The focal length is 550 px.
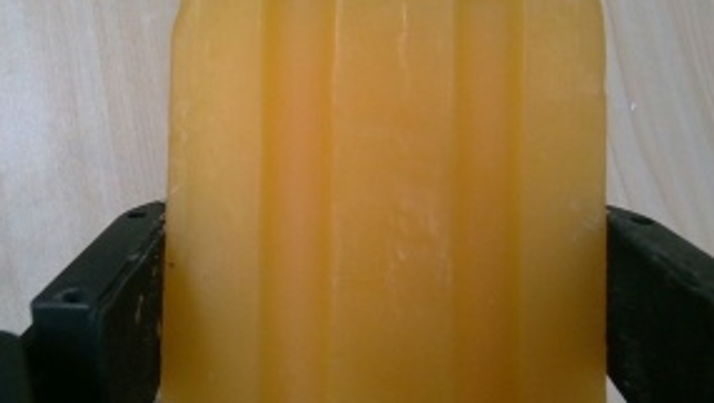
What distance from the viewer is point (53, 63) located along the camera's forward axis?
0.198m

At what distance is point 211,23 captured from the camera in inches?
3.17

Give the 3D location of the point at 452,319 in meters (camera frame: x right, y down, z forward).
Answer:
(0.014, 0.017, 0.080)

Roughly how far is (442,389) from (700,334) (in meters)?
0.033

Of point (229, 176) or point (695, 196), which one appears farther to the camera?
point (695, 196)

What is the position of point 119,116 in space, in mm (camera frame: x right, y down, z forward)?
(-91, -32, 201)

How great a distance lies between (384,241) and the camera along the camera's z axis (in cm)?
7.9

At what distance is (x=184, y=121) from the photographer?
8.0 centimetres

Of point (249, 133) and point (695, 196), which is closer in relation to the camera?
point (249, 133)

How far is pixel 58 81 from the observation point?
19.8cm

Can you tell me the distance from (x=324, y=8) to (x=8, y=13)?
0.582ft

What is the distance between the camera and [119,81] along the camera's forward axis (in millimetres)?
202

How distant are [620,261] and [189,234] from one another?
65 millimetres

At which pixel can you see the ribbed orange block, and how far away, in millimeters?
(384,254), 79 millimeters

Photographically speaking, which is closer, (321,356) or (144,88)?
(321,356)

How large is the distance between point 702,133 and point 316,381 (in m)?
0.248

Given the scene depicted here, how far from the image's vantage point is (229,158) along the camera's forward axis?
0.080m

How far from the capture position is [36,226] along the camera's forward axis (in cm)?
19.1
